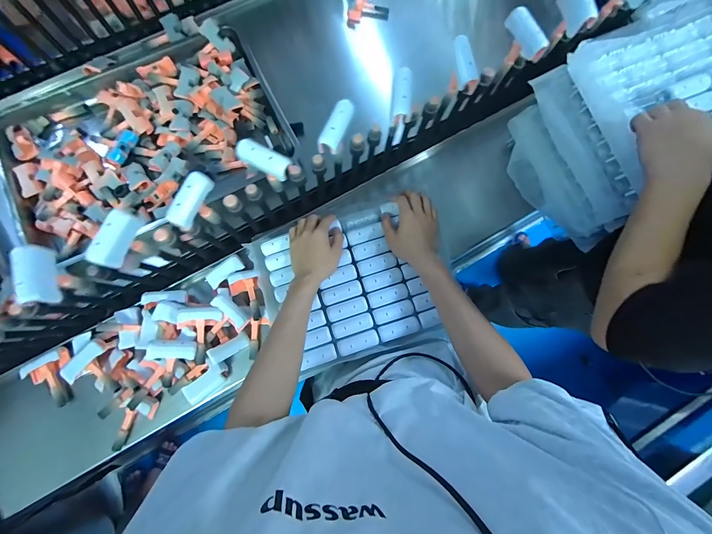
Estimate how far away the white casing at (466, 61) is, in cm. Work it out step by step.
Opposite edges: (459, 35), (470, 85)
Physical span ≈ 7.8 cm
Span in pixels = √((470 − 459)² + (85 − 35)²) = 51 px
Focal length ≈ 320 px
Depth = focal length × physical span / span in pixels = 320 × 7.8 / 51 = 48.9 cm
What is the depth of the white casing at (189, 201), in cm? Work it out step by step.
Opposite edges: (204, 173), (175, 226)
Physical span ≈ 8.3 cm
Span in pixels = √((204 − 175)² + (226 − 173)²) = 60 px
Depth = focal length × physical span / span in pixels = 320 × 8.3 / 60 = 44.3 cm
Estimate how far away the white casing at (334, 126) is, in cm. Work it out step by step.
Opposite edges: (346, 98), (324, 152)
Physical span ≈ 8.3 cm
Span in pixels = √((346 − 324)² + (152 − 98)²) = 58 px
Depth = focal length × physical span / span in pixels = 320 × 8.3 / 58 = 45.8 cm
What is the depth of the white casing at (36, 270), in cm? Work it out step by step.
Opposite edges: (36, 245), (36, 302)
Physical span ≈ 7.8 cm
Span in pixels = 302 − 245 = 57 px
Depth = focal length × physical span / span in pixels = 320 × 7.8 / 57 = 43.8 cm
